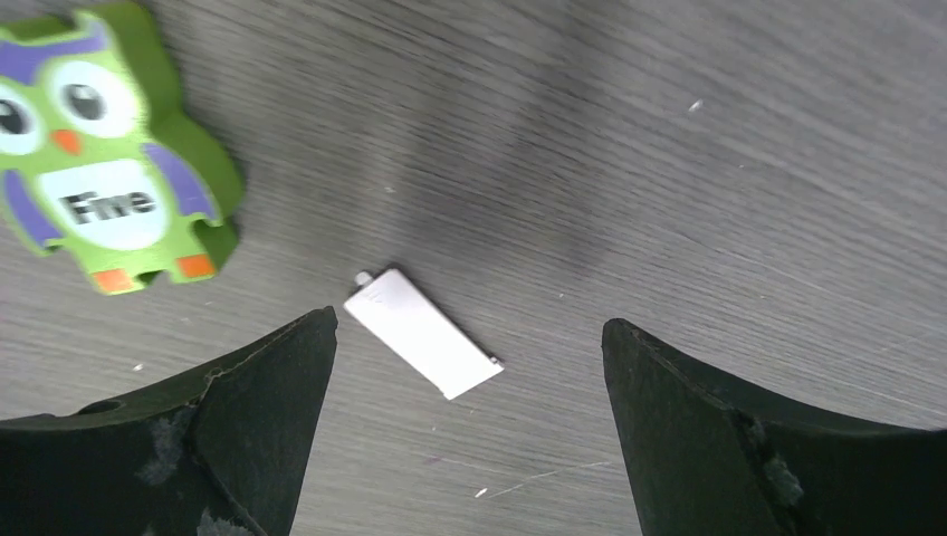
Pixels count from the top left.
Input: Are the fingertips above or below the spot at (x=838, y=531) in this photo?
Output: above
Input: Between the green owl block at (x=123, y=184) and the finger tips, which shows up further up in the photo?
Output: the green owl block at (x=123, y=184)
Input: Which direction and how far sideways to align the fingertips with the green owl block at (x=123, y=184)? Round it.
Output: 9 cm to the left
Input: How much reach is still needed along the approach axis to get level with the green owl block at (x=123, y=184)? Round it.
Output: 1 cm
